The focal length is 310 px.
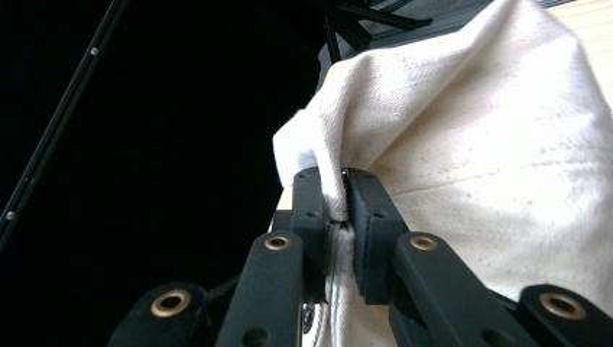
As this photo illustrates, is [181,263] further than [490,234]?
Yes

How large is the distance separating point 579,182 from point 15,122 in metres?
1.132

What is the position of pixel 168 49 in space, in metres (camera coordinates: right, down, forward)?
(-0.470, -0.428, 1.072)

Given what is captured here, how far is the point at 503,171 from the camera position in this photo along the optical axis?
0.145 metres

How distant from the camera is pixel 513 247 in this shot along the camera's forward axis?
138mm

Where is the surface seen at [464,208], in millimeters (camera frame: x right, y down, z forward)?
(77, 17, 152)

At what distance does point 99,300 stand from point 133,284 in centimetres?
10.1

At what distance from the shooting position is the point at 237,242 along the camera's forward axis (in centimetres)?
127.4

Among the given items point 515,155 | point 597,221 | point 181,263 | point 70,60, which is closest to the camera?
point 597,221

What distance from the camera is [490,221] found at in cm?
14.5

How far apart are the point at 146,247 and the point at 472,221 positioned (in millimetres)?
1116

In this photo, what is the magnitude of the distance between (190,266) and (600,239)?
1207mm

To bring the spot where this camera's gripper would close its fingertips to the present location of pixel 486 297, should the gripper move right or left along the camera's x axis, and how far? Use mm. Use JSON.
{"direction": "right", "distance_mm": 23}

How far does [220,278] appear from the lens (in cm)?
123.3

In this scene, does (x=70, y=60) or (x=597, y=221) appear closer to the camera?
(x=597, y=221)

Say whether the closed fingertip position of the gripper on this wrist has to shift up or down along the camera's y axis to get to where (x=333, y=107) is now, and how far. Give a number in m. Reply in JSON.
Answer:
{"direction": "up", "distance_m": 0.028}

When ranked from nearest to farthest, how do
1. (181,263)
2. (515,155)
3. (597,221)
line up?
(597,221)
(515,155)
(181,263)

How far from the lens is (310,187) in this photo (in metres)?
0.096

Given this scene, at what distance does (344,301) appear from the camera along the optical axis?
90 millimetres

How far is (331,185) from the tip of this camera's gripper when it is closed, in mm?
20

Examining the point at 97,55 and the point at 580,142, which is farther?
the point at 97,55

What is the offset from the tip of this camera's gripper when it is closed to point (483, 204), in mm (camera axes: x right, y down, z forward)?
(75, 6, 35)

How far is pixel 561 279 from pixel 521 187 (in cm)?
4.0

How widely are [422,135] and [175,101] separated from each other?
3.596 ft

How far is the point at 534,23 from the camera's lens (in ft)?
0.441

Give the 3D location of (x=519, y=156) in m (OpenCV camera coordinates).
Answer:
(0.098, -0.008, 0.142)

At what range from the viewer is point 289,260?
0.066 meters
